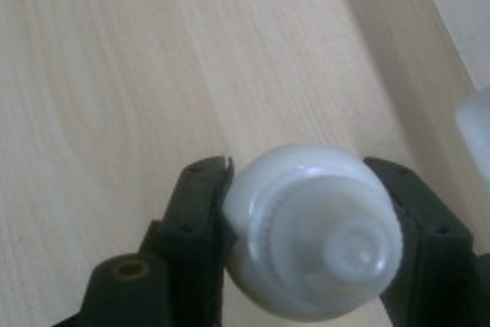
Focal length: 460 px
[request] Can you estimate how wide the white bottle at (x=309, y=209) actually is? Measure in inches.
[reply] Approximately 1.1in.
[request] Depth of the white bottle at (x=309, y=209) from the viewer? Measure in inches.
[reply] 2.9in.
